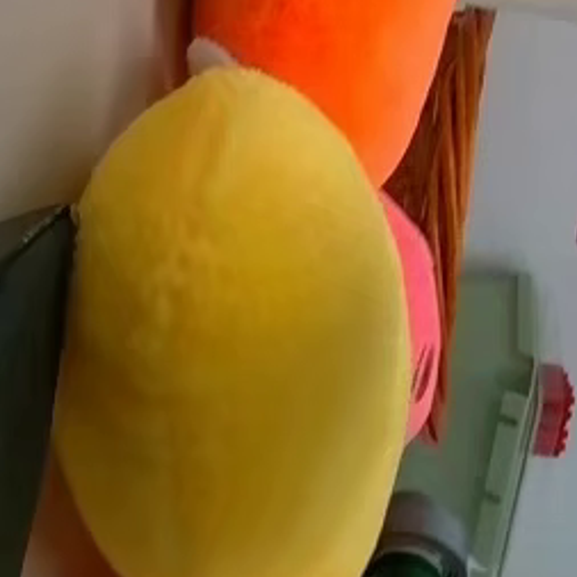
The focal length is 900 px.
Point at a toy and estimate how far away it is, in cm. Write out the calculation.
Pixel: (233, 372)
Endpoints: (67, 341), (407, 380)
Size in the image = √((407 − 67)² + (380 − 341)²) = 342 px
True size ≈ 3.9 cm
Depth = focal length × true size ÷ size in the image = 900 × 3.9 ÷ 342 = 10.3 cm
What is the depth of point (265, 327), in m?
0.097
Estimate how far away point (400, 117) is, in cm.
16.7
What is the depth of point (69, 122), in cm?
11.5
